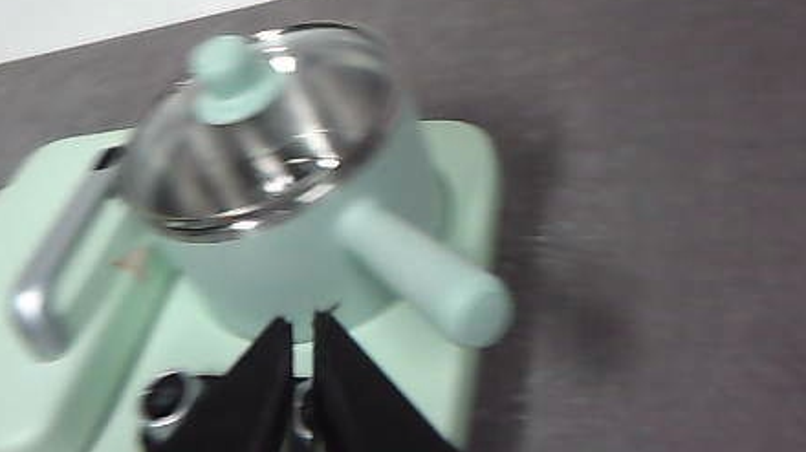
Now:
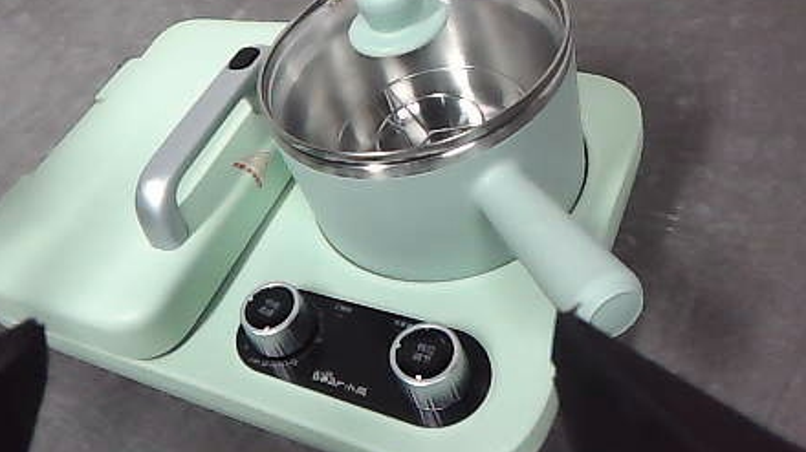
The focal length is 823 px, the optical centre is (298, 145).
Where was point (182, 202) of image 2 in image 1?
[63, 310]
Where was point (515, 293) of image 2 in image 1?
[408, 336]
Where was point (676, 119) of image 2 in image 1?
[528, 151]
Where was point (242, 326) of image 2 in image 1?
[138, 423]
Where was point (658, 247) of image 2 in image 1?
[532, 267]
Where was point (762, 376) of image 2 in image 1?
[648, 365]
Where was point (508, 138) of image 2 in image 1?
[362, 176]
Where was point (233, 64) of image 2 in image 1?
[98, 166]
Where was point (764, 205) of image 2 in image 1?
[620, 211]
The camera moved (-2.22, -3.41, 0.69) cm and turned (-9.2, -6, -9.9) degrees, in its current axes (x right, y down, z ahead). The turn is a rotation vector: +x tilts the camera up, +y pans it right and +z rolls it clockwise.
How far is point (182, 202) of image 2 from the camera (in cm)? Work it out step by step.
Same point in image 1: (63, 310)
Lens distortion: small
With the camera's turn undone = (63, 310) rotated by (9.2, 6, 9.9) degrees = (144, 140)
Disparity in y = 140 - 202 = -62 px
Pixels from centre = 140 - 145 = -5 px
Depth = (focal length × move down - pixels from centre × move ahead) / disparity = (823 × (-3.41) - (-5) × 0.69) / (-62) = (-2806.43 - (-3.45)) / (-62) = -2802.98 / (-62) = 45.2 cm
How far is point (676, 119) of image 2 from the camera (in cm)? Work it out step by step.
Same point in image 1: (528, 151)
Lens distortion: small
With the camera's turn undone = (528, 151) rotated by (9.2, 6, 9.9) degrees = (633, 65)
Disparity in y = 65 - 119 = -54 px
Pixels from centre = 65 - 145 = -80 px
Depth = (focal length × move down - pixels from centre × move ahead) / disparity = (823 × (-3.41) - (-80) × 0.69) / (-54) = (-2806.43 - (-55.2)) / (-54) = -2751.23 / (-54) = 50.9 cm
